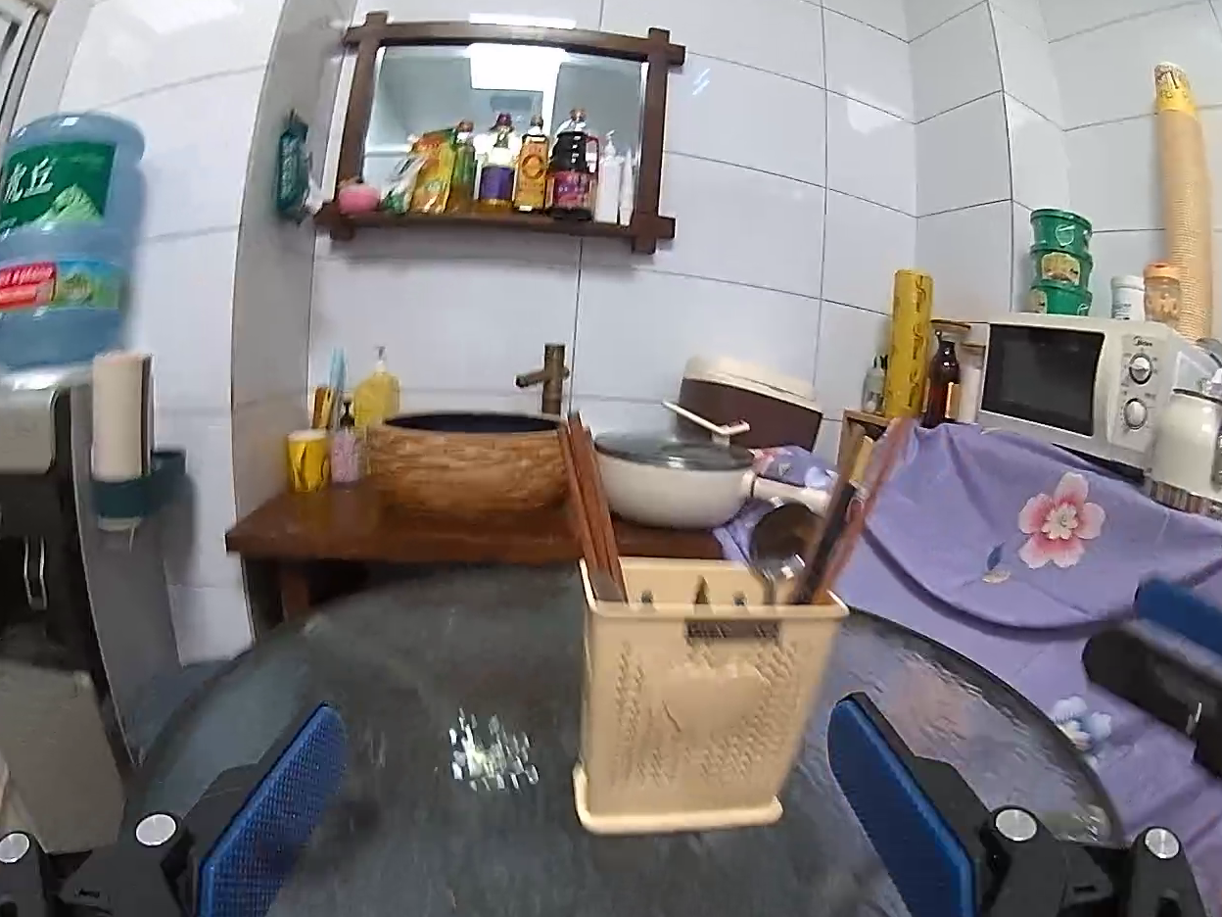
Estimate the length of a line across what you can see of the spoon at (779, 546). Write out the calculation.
Physical span ≈ 5.9 cm
Endpoints: (765, 590), (795, 501)
Span in the image = √((795 - 765)² + (590 - 501)²) = 94 px
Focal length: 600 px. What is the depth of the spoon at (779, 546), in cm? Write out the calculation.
Distance from the camera = focal length · physical span / span in the image = 600 · 5.9 / 94 = 37.7 cm
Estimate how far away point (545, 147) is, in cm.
106.3
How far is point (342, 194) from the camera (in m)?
1.02
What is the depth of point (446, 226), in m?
1.14
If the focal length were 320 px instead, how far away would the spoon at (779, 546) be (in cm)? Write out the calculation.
Distance from the camera = focal length · physical span / span in the image = 320 · 5.9 / 94 = 20.1 cm
